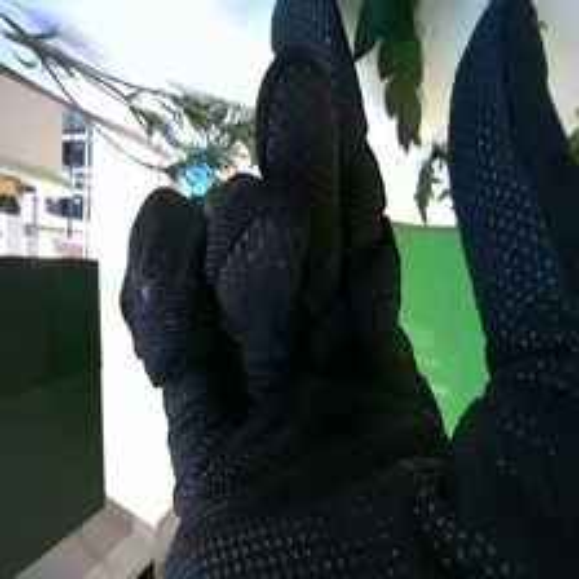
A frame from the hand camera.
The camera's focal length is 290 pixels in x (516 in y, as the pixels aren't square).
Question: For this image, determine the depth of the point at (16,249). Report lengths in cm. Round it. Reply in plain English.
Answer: The point at (16,249) appears at a camera distance of 441 centimeters.

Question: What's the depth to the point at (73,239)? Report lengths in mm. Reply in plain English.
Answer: From where the picture was taken, the point at (73,239) is about 4165 millimeters away.

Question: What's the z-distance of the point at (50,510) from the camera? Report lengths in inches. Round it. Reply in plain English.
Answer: From the viewpoint of this photo, the point at (50,510) is 25 inches away.

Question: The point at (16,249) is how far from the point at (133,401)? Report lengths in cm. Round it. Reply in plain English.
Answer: The vector from the point at (133,401) to the point at (16,249) has a length of 300 centimeters.

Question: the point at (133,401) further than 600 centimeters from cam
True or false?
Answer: false

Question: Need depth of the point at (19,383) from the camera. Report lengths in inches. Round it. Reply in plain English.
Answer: In camera coordinates, the point at (19,383) has a depth of 23 inches.

